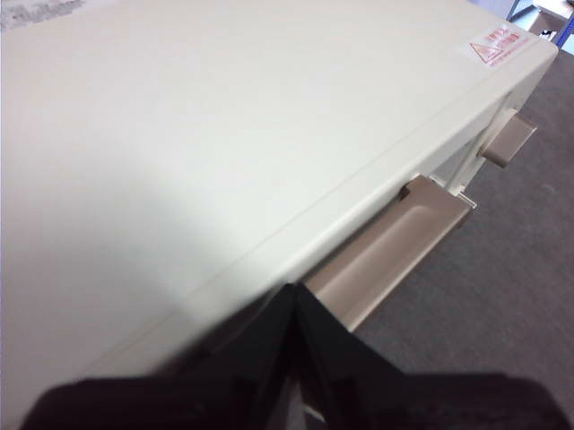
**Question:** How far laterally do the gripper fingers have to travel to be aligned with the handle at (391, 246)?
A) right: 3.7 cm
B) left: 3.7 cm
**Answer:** A

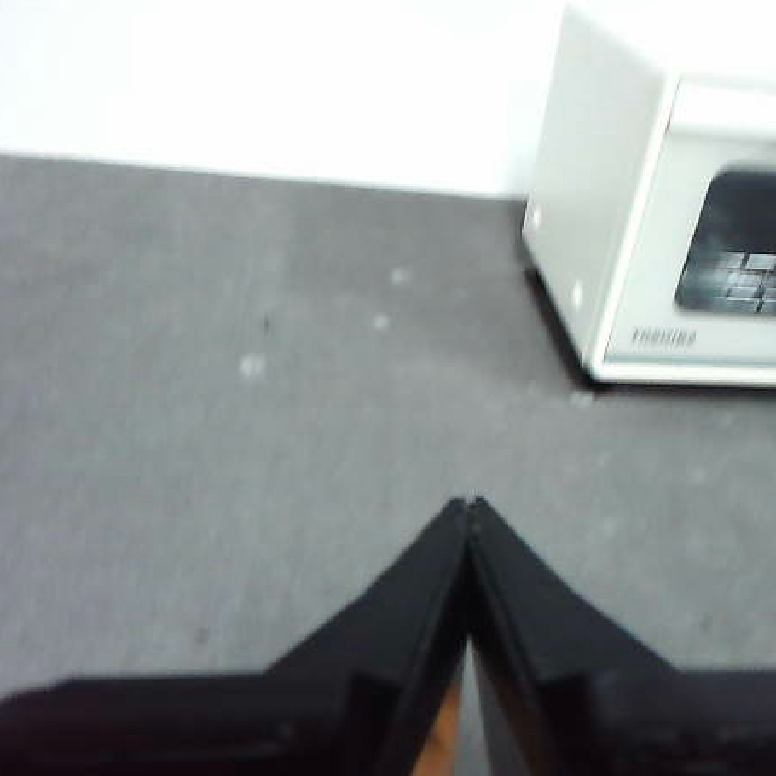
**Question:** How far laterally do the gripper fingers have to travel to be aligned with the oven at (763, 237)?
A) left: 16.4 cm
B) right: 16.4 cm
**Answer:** B

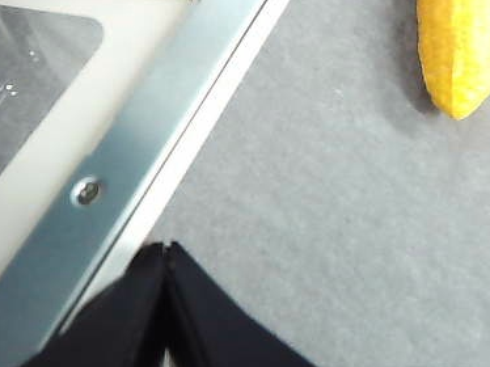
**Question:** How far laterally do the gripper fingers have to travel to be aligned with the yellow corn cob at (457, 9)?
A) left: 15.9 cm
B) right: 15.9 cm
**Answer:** B

